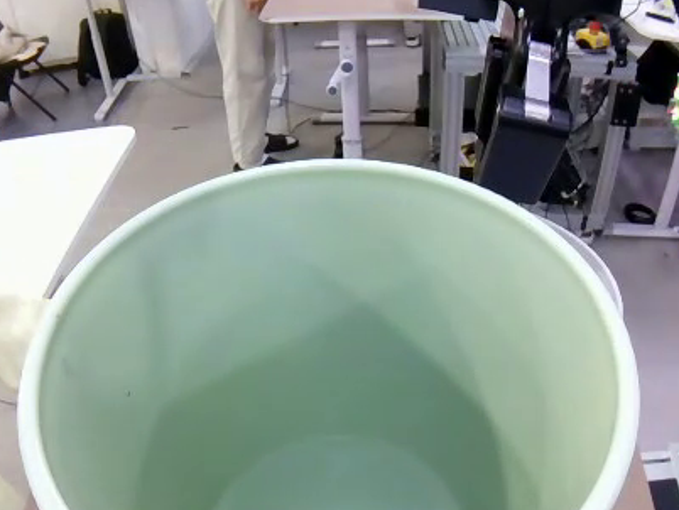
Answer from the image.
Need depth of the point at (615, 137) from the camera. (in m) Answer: 1.833 m
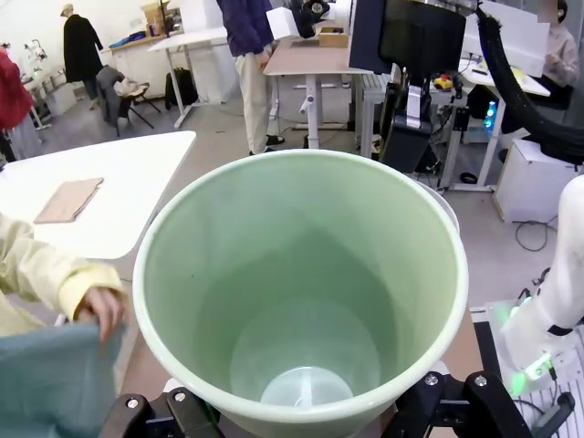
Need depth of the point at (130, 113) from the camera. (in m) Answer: 3.605 m
